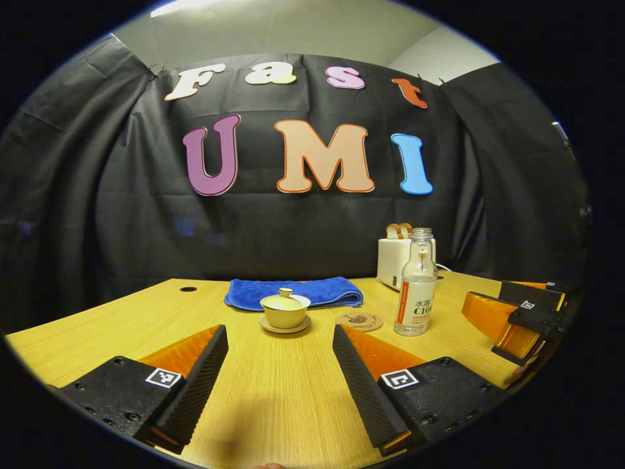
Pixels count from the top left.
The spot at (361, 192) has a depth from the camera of 68 centimeters.
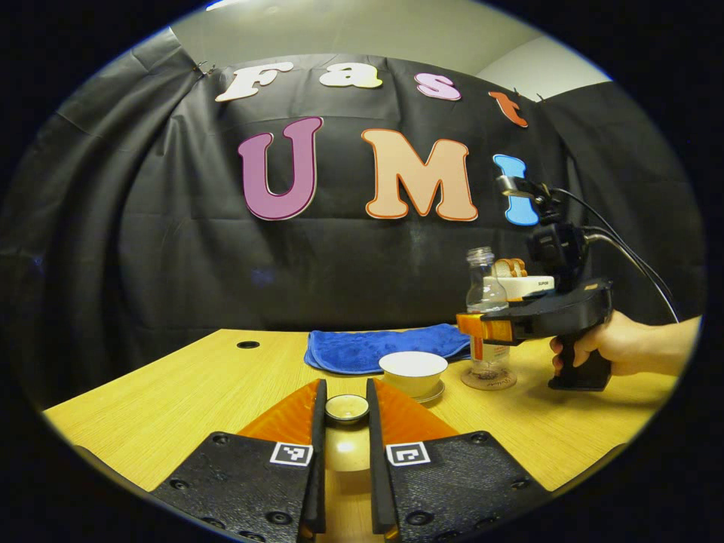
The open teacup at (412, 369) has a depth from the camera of 26 centimeters.
